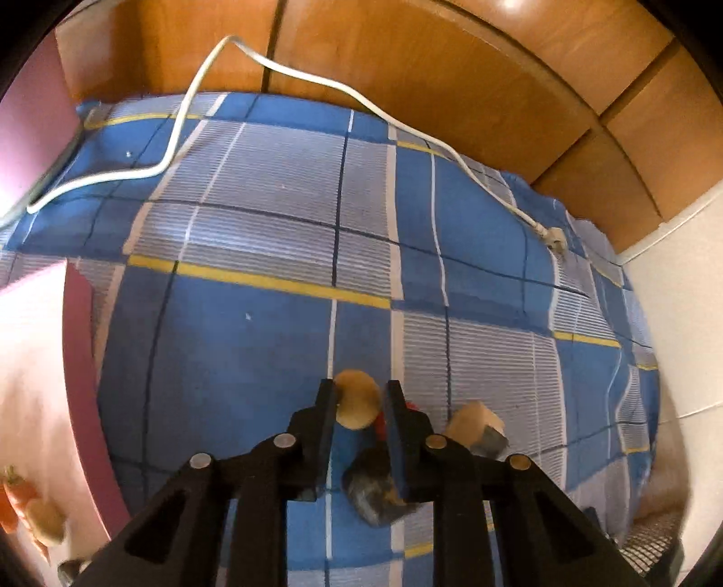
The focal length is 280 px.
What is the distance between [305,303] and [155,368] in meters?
0.089

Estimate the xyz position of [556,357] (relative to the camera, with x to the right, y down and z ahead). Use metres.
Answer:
(0.185, 0.041, 0.210)

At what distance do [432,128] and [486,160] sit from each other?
0.296ft

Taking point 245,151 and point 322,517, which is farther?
point 245,151

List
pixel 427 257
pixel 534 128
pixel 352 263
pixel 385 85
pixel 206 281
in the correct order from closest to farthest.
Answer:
pixel 206 281 < pixel 352 263 < pixel 427 257 < pixel 385 85 < pixel 534 128

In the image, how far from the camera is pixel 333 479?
12.2cm

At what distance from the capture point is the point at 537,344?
8.09 inches

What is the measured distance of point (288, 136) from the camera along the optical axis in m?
0.190

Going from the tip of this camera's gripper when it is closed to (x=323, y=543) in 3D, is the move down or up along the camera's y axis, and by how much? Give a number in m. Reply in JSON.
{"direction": "down", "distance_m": 0.083}

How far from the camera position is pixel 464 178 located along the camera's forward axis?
216 millimetres

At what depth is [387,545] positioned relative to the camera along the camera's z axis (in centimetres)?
11.4

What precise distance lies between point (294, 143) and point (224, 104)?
0.095 metres

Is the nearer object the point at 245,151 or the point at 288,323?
the point at 288,323

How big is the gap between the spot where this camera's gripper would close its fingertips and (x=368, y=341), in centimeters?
3.3

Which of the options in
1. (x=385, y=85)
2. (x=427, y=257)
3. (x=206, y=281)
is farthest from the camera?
(x=385, y=85)

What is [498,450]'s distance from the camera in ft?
0.417

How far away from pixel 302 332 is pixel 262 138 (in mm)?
163

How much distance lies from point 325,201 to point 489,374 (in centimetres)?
16.6

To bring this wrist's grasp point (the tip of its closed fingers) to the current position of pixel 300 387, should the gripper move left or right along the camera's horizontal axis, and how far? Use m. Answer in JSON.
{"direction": "left", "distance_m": 0.029}

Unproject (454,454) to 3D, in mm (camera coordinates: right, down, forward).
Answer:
(25, 37, 64)

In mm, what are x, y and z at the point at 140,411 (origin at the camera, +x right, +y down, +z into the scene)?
(-107, 47, 98)

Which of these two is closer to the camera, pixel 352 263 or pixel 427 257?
pixel 352 263

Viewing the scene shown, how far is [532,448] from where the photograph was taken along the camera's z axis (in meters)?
0.167

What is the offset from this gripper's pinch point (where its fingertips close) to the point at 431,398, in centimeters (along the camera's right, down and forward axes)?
(4.3, 1.6, 2.6)

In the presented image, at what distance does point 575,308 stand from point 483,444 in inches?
7.60

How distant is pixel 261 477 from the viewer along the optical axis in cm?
5.5

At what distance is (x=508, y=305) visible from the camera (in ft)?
0.677
